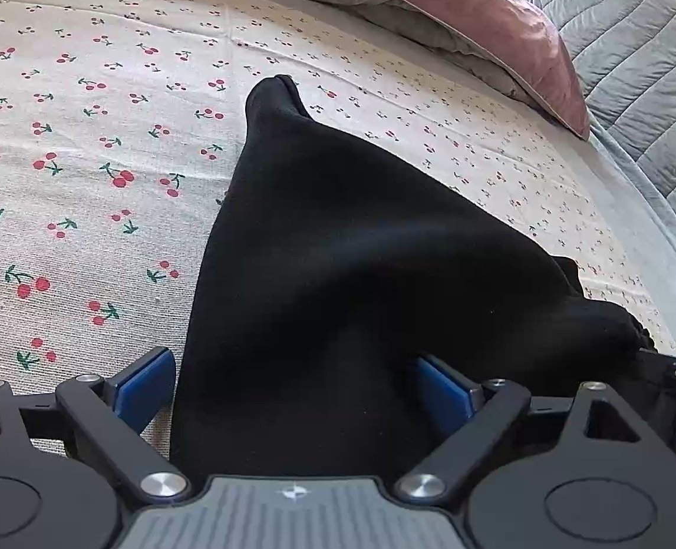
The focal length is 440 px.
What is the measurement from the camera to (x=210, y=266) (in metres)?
0.145

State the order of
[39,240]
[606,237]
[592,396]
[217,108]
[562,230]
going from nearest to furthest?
1. [592,396]
2. [39,240]
3. [217,108]
4. [562,230]
5. [606,237]

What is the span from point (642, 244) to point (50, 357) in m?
0.877

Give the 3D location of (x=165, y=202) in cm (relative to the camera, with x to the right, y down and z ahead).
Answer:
(-8.0, -3.3, 19.2)

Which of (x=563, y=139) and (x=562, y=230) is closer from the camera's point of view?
(x=562, y=230)

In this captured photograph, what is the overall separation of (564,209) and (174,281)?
0.507 m

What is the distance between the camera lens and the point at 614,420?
7.7 centimetres

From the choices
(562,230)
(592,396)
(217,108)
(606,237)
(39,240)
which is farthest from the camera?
(606,237)

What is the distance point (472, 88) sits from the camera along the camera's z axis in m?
0.650

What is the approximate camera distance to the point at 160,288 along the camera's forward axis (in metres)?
0.163

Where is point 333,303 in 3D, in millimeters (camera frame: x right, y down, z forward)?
(-1, 9, 139)

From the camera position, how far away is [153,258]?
17.0 cm

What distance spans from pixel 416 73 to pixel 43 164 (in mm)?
517

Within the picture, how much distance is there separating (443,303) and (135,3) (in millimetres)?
360

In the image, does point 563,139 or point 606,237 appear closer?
point 606,237

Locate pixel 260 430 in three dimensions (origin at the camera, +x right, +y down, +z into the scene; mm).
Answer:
(-21, 45, 119)

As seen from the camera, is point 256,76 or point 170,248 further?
point 256,76

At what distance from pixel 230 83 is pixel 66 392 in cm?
26.4

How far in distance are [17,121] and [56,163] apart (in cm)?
4.3

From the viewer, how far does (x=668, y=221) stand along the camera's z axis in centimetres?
87.0

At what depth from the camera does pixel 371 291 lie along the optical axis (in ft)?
0.477

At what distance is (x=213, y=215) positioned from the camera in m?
0.203

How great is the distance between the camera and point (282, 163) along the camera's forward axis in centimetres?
16.5
